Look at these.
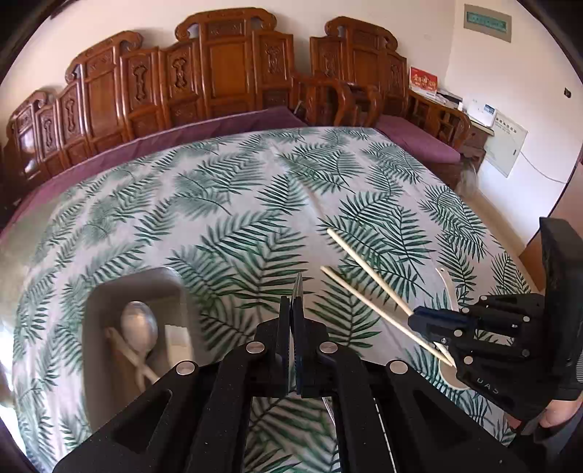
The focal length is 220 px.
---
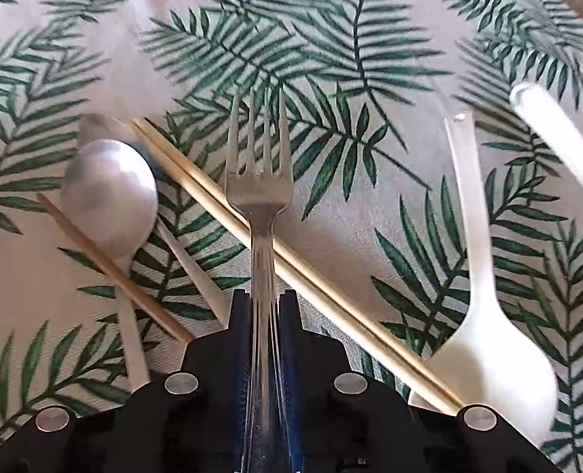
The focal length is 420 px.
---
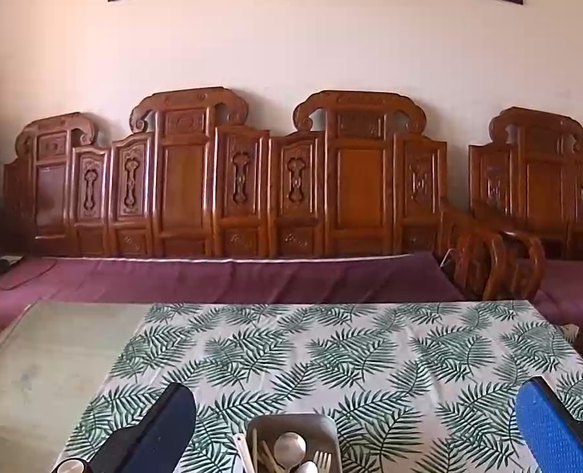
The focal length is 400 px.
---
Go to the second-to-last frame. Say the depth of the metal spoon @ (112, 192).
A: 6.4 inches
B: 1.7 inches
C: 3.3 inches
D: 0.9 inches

A

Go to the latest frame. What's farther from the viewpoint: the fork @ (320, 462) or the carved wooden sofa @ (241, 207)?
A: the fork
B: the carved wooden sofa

B

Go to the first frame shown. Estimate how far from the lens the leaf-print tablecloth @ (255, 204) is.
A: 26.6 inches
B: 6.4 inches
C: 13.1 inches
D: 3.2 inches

C

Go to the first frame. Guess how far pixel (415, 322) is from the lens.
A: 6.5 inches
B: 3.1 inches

A

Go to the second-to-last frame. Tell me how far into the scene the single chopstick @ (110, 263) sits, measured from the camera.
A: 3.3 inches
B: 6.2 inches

B

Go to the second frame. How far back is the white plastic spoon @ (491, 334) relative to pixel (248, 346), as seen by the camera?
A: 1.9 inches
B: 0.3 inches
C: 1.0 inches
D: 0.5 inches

A

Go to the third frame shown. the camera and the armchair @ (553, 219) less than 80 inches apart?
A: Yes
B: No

A

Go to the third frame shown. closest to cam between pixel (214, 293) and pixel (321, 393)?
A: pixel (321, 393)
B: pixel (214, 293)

A

